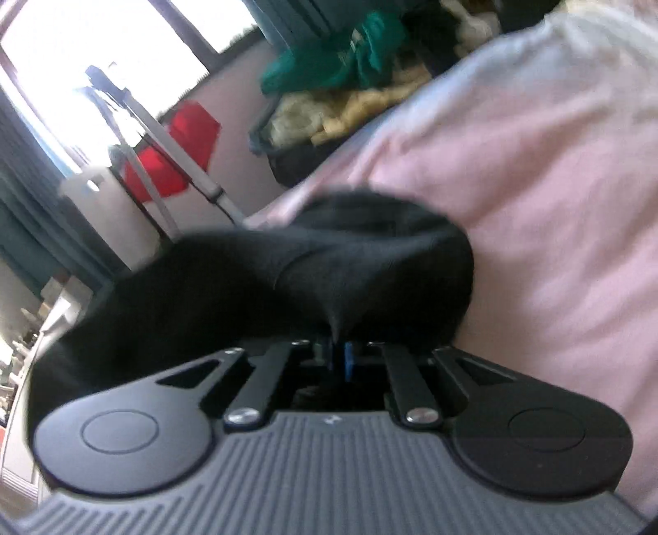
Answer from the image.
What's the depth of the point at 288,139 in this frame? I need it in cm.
106.8 centimetres
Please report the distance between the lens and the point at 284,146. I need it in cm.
108.0 centimetres
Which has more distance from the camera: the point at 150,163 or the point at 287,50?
The point at 287,50
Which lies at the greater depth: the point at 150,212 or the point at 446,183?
The point at 150,212
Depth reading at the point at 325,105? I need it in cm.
105.9 centimetres
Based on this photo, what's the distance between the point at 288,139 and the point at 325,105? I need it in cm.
19.5 centimetres
